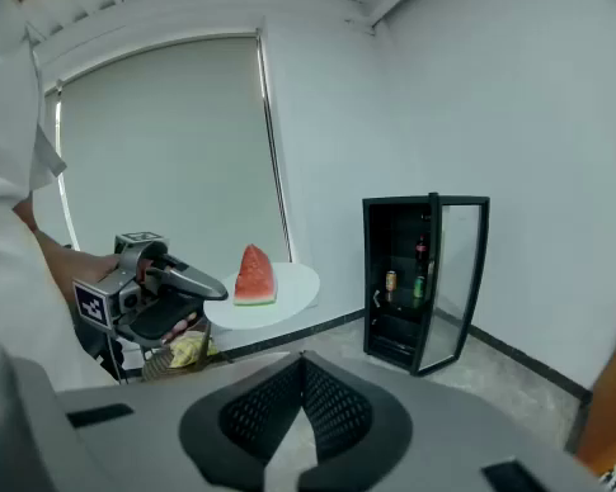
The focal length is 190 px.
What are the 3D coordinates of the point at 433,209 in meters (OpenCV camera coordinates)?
(0.506, -0.153, 0.693)

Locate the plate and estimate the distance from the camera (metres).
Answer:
(282,288), 0.217 metres

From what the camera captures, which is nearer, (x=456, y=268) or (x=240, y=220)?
(x=456, y=268)

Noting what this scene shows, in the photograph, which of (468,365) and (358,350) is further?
(358,350)

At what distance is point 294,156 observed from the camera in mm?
1169

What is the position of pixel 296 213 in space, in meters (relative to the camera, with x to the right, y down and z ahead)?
(-0.075, -0.213, 1.251)

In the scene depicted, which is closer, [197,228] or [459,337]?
[459,337]

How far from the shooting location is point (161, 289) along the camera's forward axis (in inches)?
8.21

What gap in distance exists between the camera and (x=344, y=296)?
1.518 meters

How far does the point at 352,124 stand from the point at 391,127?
12.12 inches

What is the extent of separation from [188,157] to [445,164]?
1598 mm

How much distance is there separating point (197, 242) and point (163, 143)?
709 mm

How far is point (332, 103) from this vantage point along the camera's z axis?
115.8cm

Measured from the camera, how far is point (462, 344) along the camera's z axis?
2.852 ft

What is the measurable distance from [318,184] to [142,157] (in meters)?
1.197

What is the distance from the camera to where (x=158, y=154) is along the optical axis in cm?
101.5

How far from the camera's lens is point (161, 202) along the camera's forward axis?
1.098 meters

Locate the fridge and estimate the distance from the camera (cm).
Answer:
(410, 282), 108.2 cm

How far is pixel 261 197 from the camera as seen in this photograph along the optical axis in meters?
1.273
